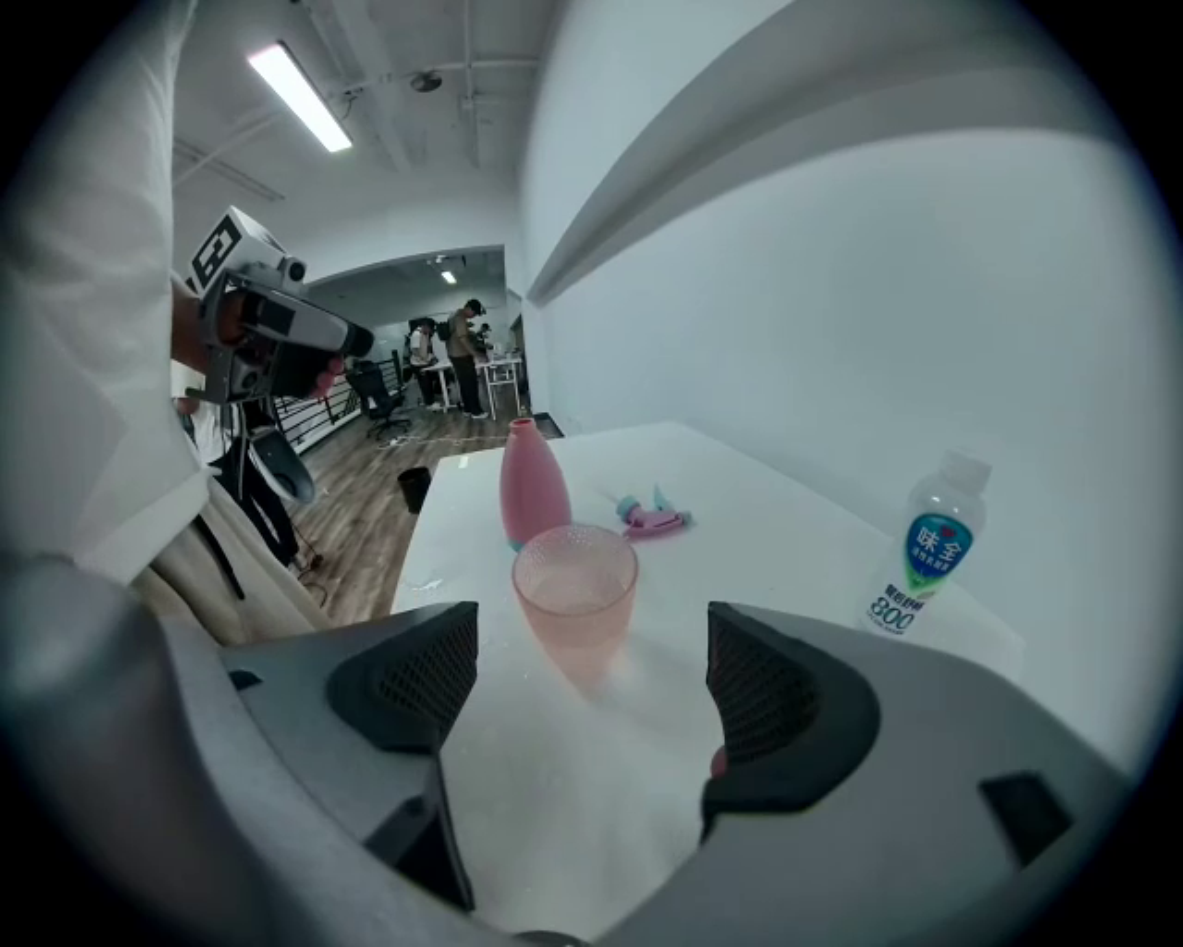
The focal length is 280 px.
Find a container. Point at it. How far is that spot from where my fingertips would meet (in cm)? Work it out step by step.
Where the fingertips would meet: pixel (569, 601), depth ~ 10.7 cm
Container: pixel (535, 479), depth ~ 28.7 cm
Forward = object depth - fingertip depth = 28.7 - 10.7 = 18.0 cm
Right of the fingertips ~ -4.7 cm
Down from the fingertips ~ -4.2 cm
Straight-line distance = sqrt(forward**2 + right**2 + down**2) = sqrt(18.0**2 + (-4.7)**2 + (-4.2)**2) = 19.1 cm
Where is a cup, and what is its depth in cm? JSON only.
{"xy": [575, 589], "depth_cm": 21.1}
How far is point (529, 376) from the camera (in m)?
3.399
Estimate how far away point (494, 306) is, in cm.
465.3
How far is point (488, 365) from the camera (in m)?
3.448
